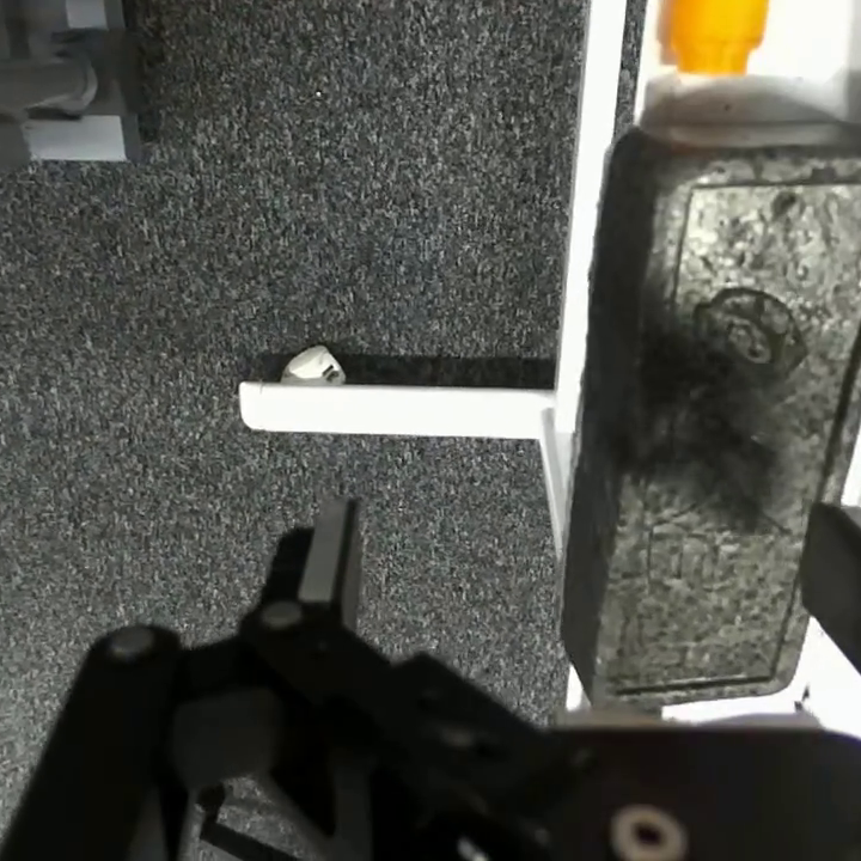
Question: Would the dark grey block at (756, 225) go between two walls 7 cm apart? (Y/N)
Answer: Y

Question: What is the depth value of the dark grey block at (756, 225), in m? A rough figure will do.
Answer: roughly 0.14 m

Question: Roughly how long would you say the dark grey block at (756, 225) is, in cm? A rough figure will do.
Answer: roughly 13 cm

